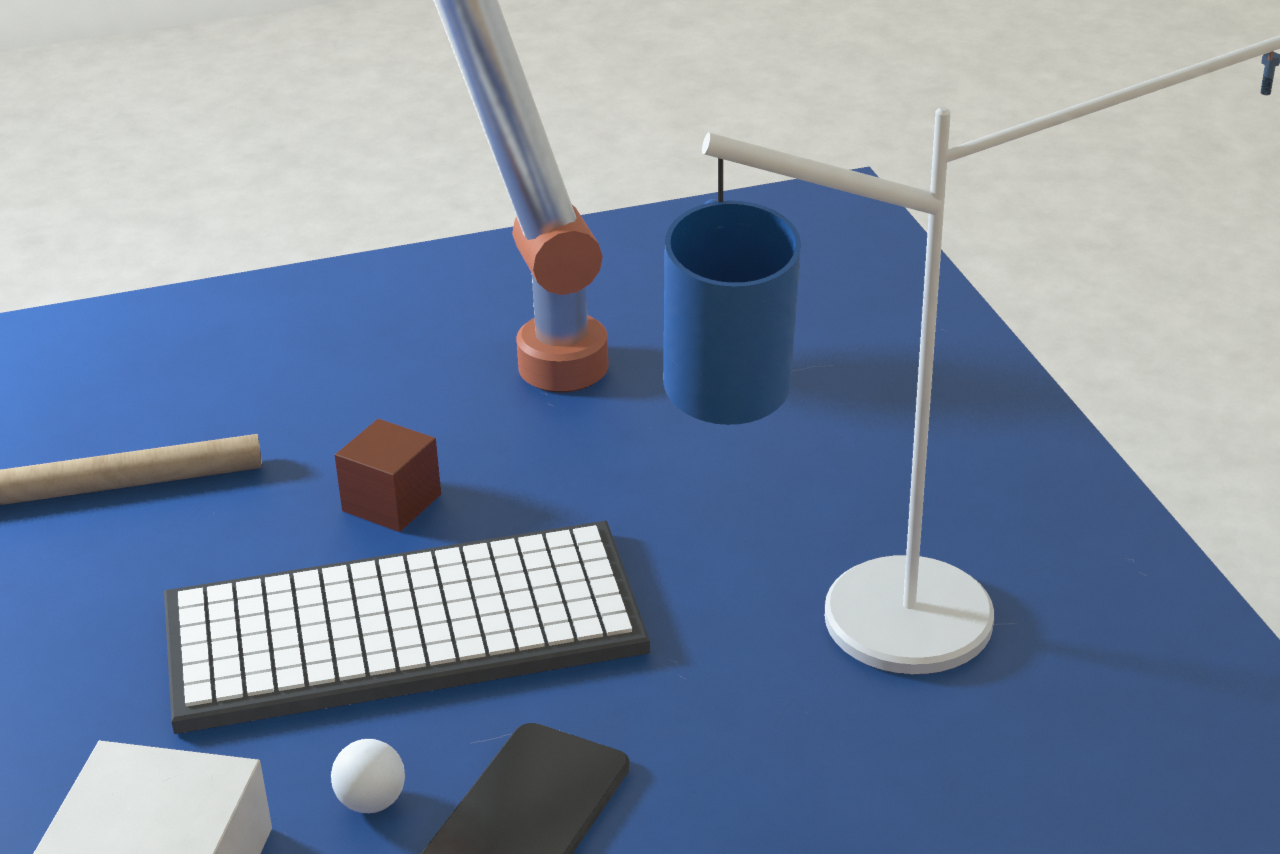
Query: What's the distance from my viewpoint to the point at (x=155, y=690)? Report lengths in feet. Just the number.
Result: 4.2
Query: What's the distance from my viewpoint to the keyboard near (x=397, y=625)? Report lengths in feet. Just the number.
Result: 4.3
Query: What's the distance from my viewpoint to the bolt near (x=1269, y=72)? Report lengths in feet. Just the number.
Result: 3.7
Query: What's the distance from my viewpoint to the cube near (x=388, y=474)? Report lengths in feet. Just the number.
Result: 4.6
